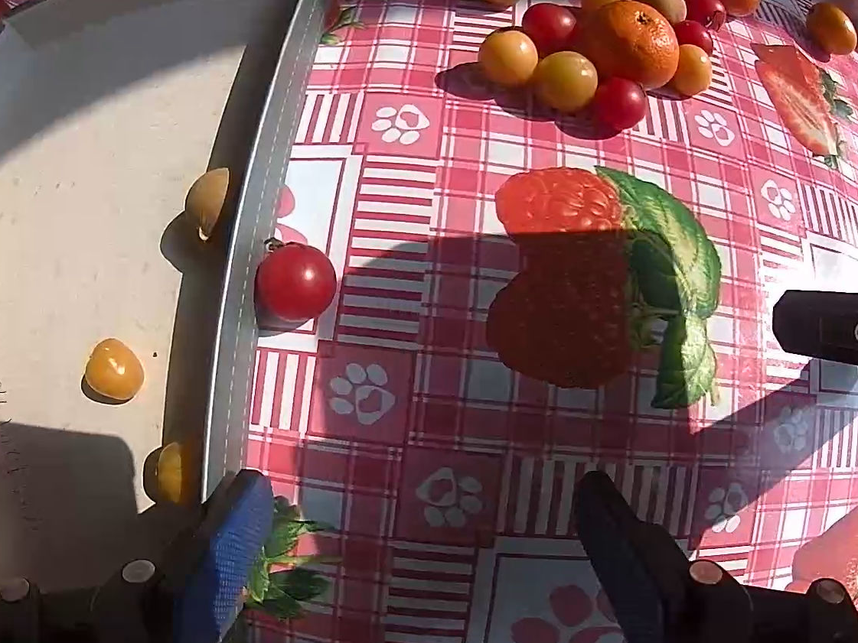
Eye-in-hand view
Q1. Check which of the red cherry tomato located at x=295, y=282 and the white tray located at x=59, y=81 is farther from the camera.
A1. white tray

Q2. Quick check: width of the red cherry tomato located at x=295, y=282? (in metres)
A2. 0.025

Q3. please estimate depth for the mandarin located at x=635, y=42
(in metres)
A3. 0.132

